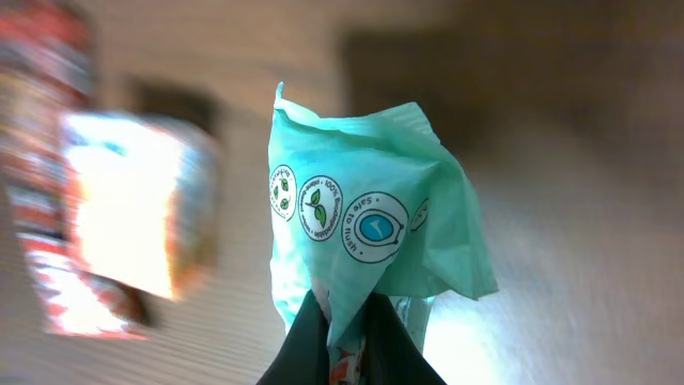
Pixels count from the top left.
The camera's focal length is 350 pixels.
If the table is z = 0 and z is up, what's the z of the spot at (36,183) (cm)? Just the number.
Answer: 2.7
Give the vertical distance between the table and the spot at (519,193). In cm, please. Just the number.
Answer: 0.0
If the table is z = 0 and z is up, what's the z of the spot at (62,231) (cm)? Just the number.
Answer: 2.3
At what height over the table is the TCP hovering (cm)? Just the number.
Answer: 5.1
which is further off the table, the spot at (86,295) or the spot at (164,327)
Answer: spot at (86,295)
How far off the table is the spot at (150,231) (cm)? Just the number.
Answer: 3.0
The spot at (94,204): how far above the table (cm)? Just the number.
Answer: 3.4
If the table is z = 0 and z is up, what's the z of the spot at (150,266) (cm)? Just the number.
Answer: 3.0
